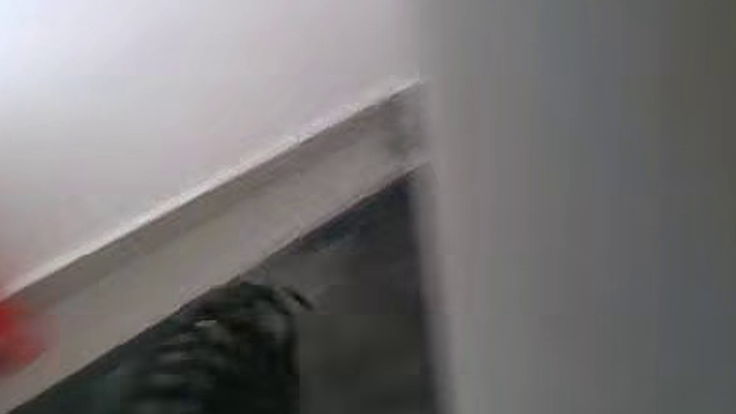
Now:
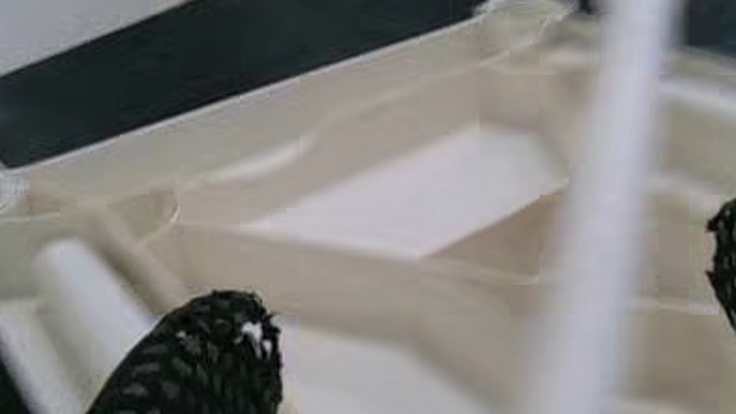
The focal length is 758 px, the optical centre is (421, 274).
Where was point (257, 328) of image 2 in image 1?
on the gripper
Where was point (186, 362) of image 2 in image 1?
on the gripper
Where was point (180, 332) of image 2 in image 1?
on the gripper
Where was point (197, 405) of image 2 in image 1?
on the gripper
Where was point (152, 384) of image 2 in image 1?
on the gripper
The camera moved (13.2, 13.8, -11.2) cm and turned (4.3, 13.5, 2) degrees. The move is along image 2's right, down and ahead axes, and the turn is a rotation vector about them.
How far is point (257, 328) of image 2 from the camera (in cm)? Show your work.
Match in image 1: it moves with the camera, so can't triangulate
Estimated depth: about 9.9 cm
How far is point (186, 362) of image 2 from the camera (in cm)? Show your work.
Match in image 1: it moves with the camera, so can't triangulate
Estimated depth: about 8.2 cm
